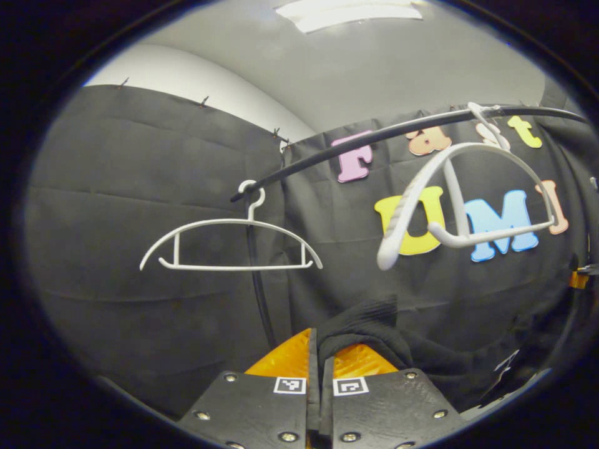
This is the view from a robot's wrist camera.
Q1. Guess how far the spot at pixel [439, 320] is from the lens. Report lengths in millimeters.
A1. approx. 550 millimetres

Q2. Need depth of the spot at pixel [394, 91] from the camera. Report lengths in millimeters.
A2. approx. 1629 millimetres

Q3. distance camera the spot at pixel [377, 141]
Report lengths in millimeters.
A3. approx. 246 millimetres

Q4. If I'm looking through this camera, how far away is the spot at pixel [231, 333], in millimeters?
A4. approx. 685 millimetres

